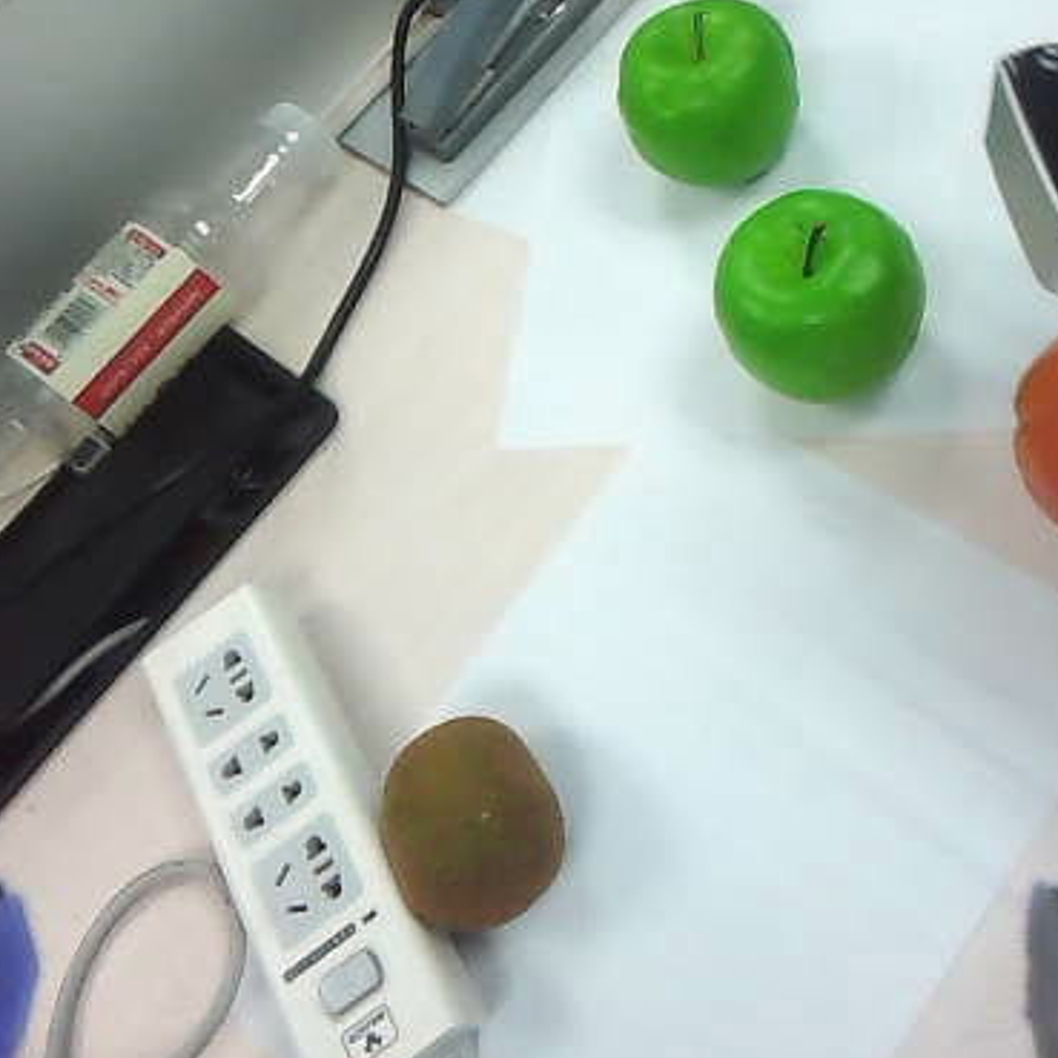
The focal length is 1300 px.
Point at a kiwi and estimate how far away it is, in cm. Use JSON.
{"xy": [468, 824], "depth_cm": 43.6}
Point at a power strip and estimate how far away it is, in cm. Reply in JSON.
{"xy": [368, 984], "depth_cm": 43.6}
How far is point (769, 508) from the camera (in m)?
0.515
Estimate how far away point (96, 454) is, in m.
0.620
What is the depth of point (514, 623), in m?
0.525
